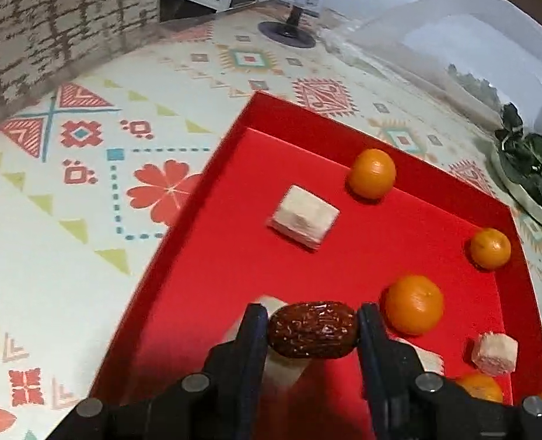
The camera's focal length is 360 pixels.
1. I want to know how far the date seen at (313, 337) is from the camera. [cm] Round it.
11
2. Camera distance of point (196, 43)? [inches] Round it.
14
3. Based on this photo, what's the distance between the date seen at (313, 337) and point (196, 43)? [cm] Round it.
35
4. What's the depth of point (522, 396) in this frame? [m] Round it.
0.17
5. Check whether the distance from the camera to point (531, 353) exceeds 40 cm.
No.
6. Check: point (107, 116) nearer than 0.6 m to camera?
Yes.
